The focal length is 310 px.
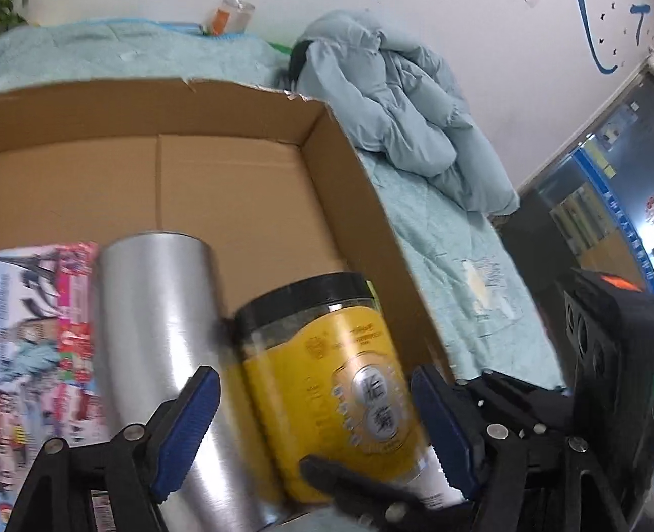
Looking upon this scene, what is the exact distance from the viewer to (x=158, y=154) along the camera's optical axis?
0.270 metres

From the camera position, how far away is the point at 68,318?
5.41 inches

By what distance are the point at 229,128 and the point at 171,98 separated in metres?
0.079

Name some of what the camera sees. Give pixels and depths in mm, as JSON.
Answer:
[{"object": "cardboard box", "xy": [344, 198], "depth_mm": 307}, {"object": "puffy blue-grey jacket", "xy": [406, 112], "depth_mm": 433}, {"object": "metal canister", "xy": [163, 338], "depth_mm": 123}]

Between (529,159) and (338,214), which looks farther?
(529,159)

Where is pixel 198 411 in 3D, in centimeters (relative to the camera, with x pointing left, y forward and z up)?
(4.3, 9.0, -4.9)

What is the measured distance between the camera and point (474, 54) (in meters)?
0.891

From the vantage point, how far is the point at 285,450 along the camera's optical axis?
0.419ft

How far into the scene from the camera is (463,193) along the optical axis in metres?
0.527

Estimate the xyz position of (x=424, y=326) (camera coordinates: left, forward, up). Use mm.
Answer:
(-77, 233, -47)

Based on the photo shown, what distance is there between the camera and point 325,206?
1.089ft

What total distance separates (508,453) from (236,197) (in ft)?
0.952

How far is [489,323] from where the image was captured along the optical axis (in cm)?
40.2

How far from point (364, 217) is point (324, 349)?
0.177m

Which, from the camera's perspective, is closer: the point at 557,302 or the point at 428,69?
the point at 428,69

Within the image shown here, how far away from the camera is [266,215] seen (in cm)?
29.4

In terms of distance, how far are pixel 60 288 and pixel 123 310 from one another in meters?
0.074

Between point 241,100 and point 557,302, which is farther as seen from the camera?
point 557,302
